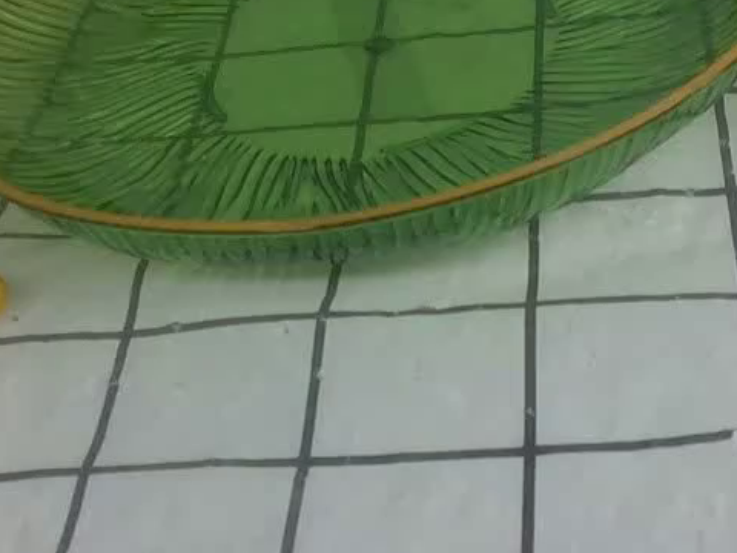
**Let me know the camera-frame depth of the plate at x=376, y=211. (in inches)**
11.6 inches

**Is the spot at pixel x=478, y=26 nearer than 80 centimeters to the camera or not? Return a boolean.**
true

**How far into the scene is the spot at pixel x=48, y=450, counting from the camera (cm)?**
31.1 centimeters

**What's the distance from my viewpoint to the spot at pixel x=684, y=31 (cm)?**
37.4 centimeters

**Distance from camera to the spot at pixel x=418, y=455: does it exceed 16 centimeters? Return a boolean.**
true

